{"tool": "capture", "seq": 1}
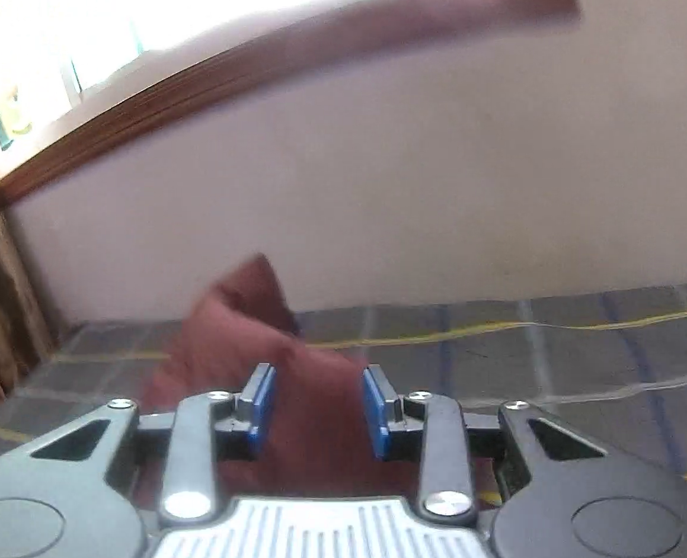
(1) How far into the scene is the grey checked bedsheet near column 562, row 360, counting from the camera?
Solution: 427 mm
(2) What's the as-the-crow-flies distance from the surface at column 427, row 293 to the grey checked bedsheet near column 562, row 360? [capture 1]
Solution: 248 mm
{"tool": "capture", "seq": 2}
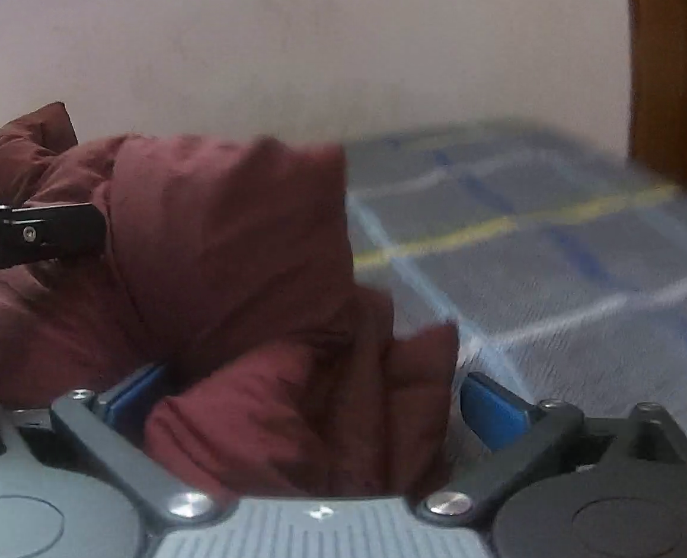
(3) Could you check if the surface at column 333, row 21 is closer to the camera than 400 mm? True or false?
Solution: false
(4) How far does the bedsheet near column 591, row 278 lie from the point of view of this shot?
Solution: 242 mm
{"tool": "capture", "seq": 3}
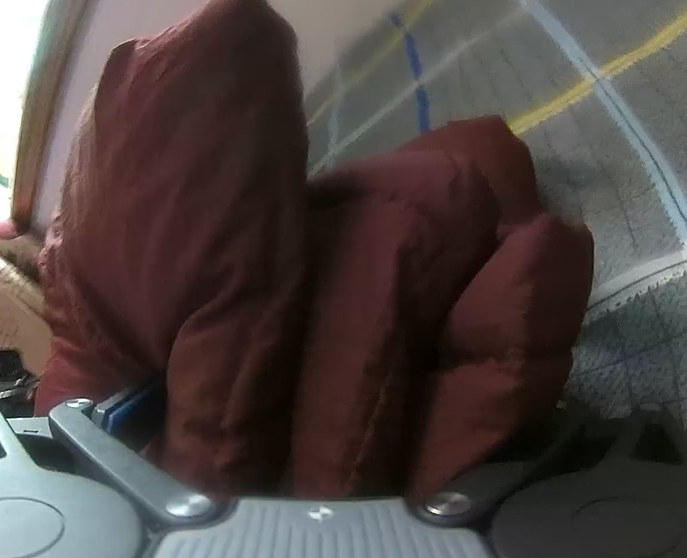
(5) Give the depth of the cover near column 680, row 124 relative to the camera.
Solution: 123 mm
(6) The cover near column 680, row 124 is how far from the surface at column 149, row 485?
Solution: 195 mm
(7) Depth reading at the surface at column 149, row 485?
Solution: 60 mm
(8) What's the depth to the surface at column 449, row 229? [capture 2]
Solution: 327 mm
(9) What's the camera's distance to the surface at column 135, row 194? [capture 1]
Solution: 694 mm
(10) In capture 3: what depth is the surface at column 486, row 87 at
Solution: 247 mm
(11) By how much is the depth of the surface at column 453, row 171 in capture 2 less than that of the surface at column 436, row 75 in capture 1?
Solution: 79 mm
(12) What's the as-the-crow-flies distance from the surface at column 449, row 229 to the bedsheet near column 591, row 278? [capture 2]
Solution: 118 mm
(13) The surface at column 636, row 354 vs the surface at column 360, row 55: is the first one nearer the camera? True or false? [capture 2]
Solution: true
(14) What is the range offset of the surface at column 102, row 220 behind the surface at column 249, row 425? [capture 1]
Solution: 645 mm
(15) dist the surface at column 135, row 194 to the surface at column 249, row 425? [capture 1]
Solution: 714 mm
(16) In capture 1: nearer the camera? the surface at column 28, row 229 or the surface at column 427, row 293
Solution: the surface at column 427, row 293
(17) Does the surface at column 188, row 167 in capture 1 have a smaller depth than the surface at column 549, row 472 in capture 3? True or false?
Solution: false
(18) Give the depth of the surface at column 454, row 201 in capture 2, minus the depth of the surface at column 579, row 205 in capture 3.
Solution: 214 mm
